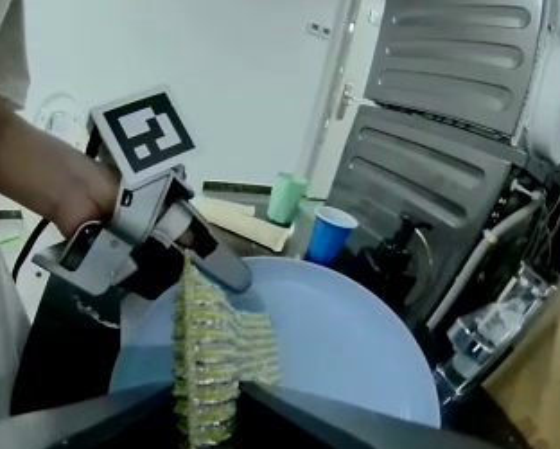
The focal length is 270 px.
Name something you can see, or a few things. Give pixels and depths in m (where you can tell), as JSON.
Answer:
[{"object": "scrubber", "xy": [210, 388], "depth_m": 0.080}, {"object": "plate", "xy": [358, 347]}]

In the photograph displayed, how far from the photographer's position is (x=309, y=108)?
236.1 cm

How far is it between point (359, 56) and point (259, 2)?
99.1cm

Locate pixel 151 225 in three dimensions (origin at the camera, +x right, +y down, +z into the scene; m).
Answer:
(-0.085, 0.000, 0.168)

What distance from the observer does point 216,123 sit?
2074 mm

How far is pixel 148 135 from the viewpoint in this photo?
16.8 cm

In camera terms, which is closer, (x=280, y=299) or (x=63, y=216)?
(x=63, y=216)

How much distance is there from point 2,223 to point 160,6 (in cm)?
213.0

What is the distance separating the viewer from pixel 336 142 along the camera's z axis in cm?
257.0

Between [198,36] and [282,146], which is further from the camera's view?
[282,146]

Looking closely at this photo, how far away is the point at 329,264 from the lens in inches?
18.11

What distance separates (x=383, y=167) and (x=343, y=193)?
0.561ft

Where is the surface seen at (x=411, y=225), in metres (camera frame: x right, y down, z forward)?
(0.170, 0.000, 0.346)

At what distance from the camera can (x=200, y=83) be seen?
1.874 metres

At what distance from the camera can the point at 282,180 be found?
53.0 cm

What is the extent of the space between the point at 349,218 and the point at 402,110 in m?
0.445

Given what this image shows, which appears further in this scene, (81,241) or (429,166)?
(429,166)

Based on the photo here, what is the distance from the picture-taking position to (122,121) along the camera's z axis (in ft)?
0.522
